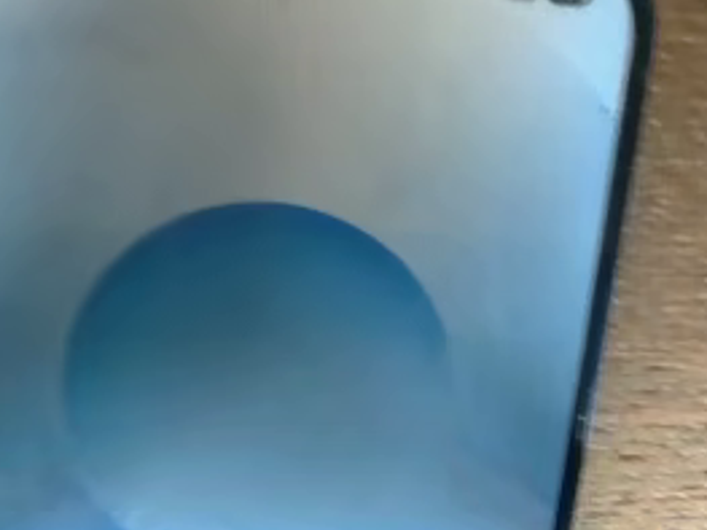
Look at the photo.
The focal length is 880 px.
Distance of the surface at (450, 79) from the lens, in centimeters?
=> 9.5 cm
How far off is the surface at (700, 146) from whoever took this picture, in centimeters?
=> 10.7 cm
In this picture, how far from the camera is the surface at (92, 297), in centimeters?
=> 9.6 cm
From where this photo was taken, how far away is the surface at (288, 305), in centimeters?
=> 9.8 cm
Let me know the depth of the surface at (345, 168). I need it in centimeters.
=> 9.6 cm
